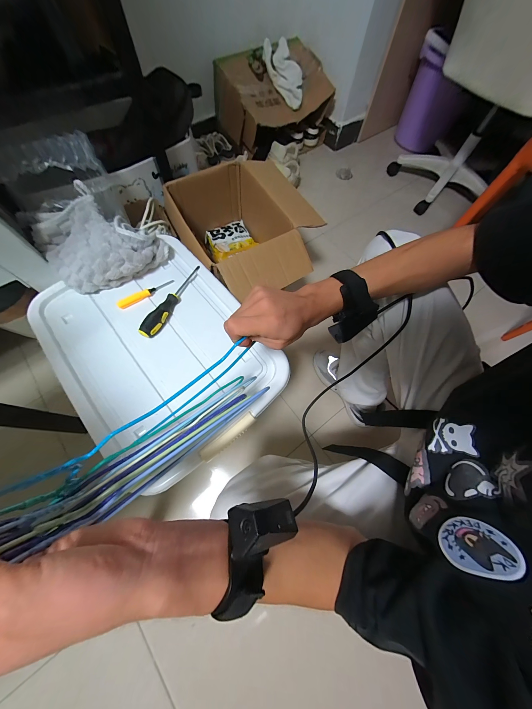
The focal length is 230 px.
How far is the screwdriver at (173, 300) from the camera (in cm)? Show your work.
Edges: (200, 267), (142, 335)
Real span across the line of sight ≈ 19.3 cm
Apparent span = sqrt((200 - 142)^2 + (335 - 267)^2) = 89 px
Distance = focal length * real span / apparent span = 230 * 19.3 / 89 = 49.9 cm
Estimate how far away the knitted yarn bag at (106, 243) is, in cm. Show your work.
Edges: (74, 180), (152, 270)
Real span across the line of sight ≈ 26.3 cm
Apparent span = sqrt((152 - 74)^2 + (270 - 180)^2) = 119 px
Distance = focal length * real span / apparent span = 230 * 26.3 / 119 = 50.8 cm
